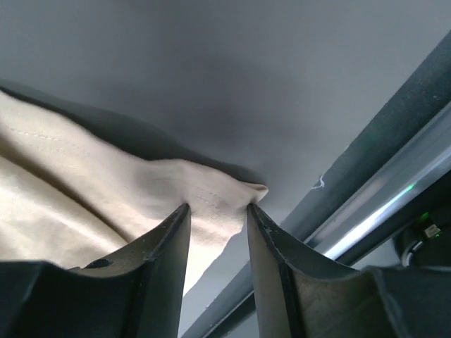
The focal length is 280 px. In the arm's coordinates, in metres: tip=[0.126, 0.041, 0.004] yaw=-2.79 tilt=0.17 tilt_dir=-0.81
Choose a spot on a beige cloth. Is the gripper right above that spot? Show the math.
Beige cloth: at (79, 197)
Spot straight below the gripper: (218, 208)
Error right in the picture ≈ -0.069 m
Error up in the picture ≈ 0.012 m
Picture right, in the arm's axes = (cos(yaw), sin(yaw)) = (cos(-2.79), sin(-2.79)) = (-0.939, -0.344)
Picture up, in the arm's axes = (-sin(yaw), cos(yaw)) = (0.344, -0.939)
Move = error right · picture right + error up · picture up = -0.069 · (-0.939, -0.344) + 0.012 · (0.344, -0.939) = (0.069, 0.012) m
New position = tip + move = (0.126, 0.041) + (0.069, 0.012) = (0.195, 0.053) m
Distance to move = √(0.069² + 0.012²) = 0.070 m
Lined up (within 0.02 m)? 0.070 ≥ 0.02, so no
